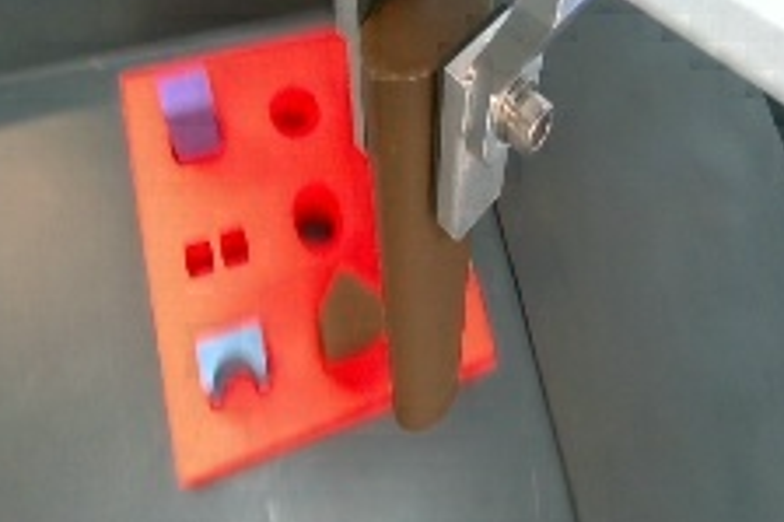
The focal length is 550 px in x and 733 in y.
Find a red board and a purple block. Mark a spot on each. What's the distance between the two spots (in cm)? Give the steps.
Red board: at (232, 236), depth ~ 39.9 cm
Purple block: at (187, 99), depth ~ 35.8 cm
Difference in the image plane ~ 6.8 cm
Depth difference = 39.9 - 35.8 = 4.1 cm
Distance = sqrt(difference in the image plane**2 + depth difference**2) = sqrt(6.8**2 + 4.1**2) = 7.9 cm
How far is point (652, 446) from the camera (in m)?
0.405
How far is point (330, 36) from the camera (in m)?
0.447
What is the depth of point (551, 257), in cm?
45.7
